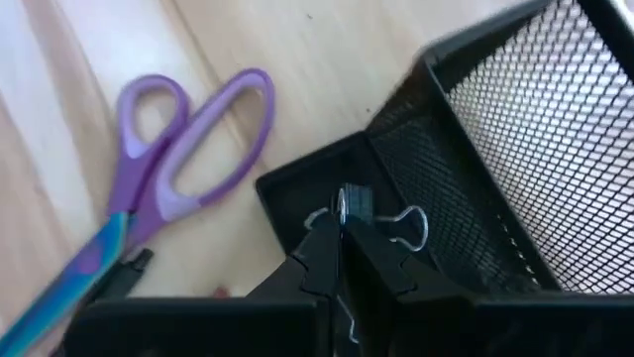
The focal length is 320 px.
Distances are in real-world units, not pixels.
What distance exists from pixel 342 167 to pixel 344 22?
0.088 metres

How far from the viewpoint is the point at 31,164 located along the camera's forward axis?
6.31 inches

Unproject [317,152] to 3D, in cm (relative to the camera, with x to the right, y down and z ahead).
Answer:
(0.1, -1.4, 16.9)

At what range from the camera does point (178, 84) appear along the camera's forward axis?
169mm

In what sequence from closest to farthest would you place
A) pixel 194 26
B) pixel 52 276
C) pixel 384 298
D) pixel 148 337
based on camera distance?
1. pixel 148 337
2. pixel 384 298
3. pixel 52 276
4. pixel 194 26

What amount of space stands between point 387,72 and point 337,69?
29 millimetres

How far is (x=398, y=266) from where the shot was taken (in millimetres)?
70

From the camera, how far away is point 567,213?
179 mm

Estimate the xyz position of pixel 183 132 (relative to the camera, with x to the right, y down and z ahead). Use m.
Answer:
(-0.066, -0.023, 0.160)

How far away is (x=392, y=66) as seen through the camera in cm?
18.5

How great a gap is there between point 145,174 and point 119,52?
0.073 meters

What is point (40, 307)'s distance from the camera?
14.6cm

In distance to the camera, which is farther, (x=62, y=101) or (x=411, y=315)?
(x=62, y=101)

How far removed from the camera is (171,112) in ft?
0.557

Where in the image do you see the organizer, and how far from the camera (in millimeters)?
(515, 129), 185 millimeters

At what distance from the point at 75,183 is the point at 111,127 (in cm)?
3.3

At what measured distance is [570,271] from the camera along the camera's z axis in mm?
176

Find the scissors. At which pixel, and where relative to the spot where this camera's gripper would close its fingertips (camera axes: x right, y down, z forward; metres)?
(169, 183), offset (-0.082, -0.016, 0.048)

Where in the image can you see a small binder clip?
[360,202]

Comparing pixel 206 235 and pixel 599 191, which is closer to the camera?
pixel 206 235
